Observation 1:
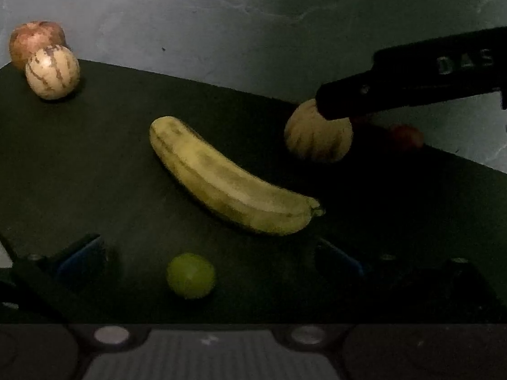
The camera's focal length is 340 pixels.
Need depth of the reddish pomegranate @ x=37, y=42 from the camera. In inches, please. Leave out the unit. 11.7
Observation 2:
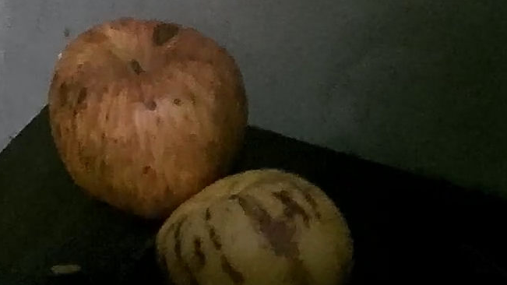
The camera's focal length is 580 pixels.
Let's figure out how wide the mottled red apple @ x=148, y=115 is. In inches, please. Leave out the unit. 2.5
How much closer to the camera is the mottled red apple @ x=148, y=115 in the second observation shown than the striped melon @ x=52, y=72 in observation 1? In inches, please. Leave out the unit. 4.2
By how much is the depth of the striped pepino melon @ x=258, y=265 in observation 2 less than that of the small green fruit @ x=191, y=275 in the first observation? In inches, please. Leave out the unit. 1.3
